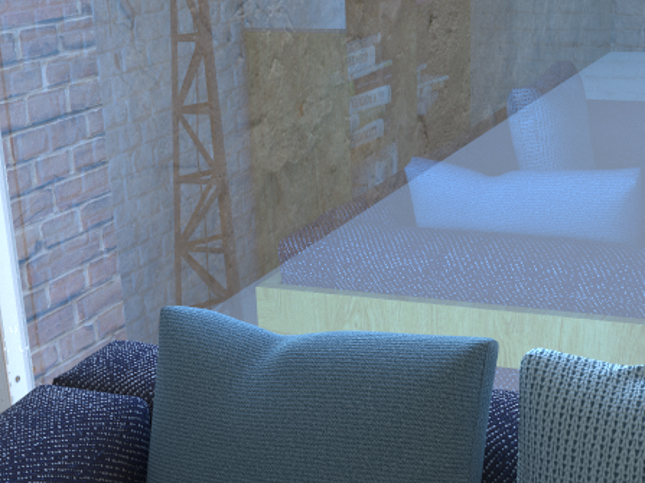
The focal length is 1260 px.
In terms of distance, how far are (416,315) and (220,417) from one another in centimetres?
67

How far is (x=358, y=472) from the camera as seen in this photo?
5.61 ft

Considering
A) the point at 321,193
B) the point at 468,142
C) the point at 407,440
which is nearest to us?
the point at 407,440

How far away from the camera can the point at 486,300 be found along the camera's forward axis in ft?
7.62

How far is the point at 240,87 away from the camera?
242cm

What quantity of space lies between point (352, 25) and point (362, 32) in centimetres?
2

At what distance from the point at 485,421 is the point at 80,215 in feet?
3.96

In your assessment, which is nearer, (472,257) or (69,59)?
(472,257)

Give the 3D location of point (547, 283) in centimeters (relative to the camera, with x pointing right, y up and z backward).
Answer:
(41, -8, -227)

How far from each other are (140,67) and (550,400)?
120 centimetres

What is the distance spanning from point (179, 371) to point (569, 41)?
0.86 m

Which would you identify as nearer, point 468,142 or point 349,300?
point 468,142

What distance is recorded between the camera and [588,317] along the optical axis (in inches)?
88.7

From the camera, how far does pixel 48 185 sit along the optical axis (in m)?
2.66

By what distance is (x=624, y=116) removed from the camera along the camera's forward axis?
7.00 feet

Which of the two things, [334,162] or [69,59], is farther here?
[69,59]

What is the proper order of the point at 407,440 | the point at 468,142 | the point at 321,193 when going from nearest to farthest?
the point at 407,440
the point at 468,142
the point at 321,193

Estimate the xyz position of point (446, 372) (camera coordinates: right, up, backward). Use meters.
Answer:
(0.17, -0.18, -1.71)

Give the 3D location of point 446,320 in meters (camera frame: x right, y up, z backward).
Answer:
(0.23, -0.15, -2.37)

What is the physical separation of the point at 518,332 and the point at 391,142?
16.5 inches

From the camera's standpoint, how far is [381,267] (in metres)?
2.39

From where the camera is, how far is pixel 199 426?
182cm

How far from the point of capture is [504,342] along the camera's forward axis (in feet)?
7.65
